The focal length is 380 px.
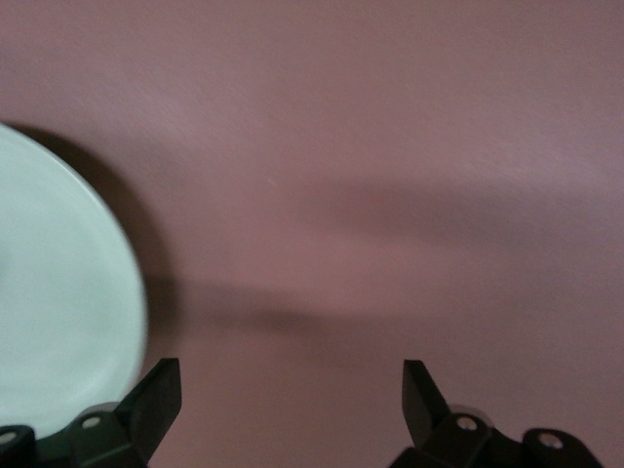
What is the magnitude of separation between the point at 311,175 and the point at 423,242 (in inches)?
2.93

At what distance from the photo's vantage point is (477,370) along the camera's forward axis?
23.3cm

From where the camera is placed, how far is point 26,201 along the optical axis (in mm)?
209

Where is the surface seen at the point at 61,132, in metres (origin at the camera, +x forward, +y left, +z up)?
(0.205, 0.139, 0.058)

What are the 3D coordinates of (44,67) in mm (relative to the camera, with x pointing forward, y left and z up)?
(199, 144, 91)

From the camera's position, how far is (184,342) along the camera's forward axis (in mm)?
229

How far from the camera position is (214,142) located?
20.7cm

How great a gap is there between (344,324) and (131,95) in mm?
175

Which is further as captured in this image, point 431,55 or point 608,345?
point 608,345

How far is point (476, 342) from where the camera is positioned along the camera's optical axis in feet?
0.75

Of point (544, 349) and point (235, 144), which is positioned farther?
point (544, 349)

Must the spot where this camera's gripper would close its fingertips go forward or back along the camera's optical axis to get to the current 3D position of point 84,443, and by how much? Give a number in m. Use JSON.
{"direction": "back", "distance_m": 0.069}

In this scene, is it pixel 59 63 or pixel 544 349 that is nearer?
pixel 59 63

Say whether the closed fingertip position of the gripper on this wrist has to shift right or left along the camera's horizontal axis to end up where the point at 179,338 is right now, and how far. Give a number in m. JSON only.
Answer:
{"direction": "left", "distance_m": 0.072}

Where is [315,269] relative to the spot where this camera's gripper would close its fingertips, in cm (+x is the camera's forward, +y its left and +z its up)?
(5.6, -1.0, 4.4)

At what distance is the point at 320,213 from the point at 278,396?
118 millimetres

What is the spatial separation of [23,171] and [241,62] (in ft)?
0.43

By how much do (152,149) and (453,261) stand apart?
182mm

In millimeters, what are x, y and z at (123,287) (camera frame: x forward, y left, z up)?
(216, 110, -28)

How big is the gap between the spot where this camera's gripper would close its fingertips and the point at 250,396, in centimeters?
8.7

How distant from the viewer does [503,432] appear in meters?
0.24

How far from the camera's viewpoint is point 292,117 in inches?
8.02

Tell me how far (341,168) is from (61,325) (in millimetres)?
190

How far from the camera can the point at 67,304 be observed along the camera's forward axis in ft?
0.73

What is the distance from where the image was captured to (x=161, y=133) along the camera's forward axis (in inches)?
8.10
